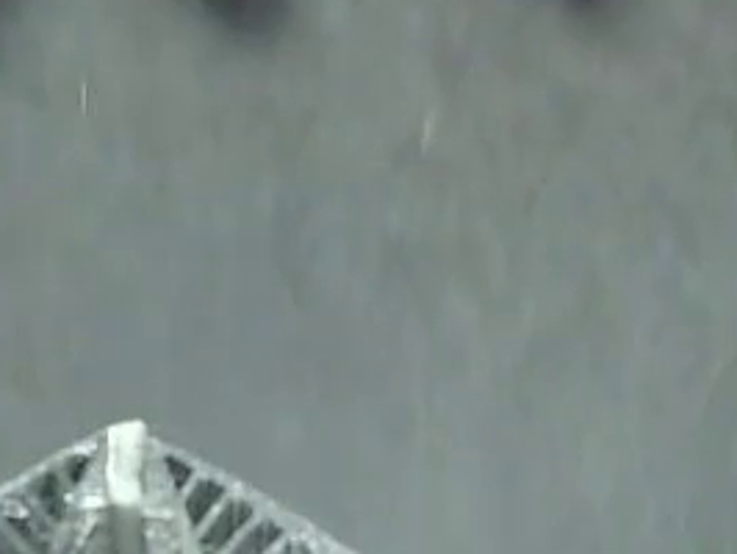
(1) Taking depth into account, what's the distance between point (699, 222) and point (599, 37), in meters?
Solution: 0.039 meters
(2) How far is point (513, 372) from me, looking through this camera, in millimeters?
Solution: 231 millimeters
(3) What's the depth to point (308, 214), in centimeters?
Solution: 22.7 centimeters
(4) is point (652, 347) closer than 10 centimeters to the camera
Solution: Nope
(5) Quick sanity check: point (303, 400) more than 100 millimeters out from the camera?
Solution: Yep
